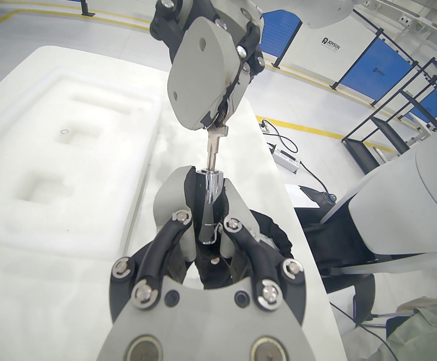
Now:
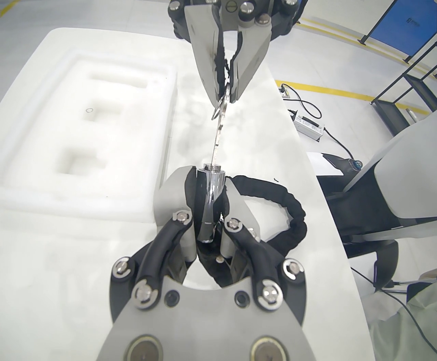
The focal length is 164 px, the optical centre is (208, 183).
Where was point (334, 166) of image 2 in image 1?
[311, 199]
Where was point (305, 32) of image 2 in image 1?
[284, 76]
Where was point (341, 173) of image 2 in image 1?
[317, 206]
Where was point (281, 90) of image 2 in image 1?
[261, 125]
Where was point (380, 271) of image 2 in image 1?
[359, 305]
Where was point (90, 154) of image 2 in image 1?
[56, 179]
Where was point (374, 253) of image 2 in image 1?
[352, 287]
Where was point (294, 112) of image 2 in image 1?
[273, 146]
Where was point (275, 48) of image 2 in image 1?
[255, 89]
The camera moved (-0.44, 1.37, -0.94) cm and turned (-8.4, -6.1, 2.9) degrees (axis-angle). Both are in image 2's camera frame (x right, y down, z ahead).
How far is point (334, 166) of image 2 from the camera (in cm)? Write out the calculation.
Match in image 1: (311, 199)
Lens distortion: small
Without the rotation = (311, 199) rotated by (8.4, 6.1, -2.9) degrees = (337, 169)
Shift in x = 337 - 334 = 3 px, too small to triangulate
Depth: about 68.6 cm
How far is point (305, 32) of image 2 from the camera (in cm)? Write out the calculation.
Match in image 1: (284, 76)
Lens distortion: too large to triangulate
Depth: about 221.9 cm
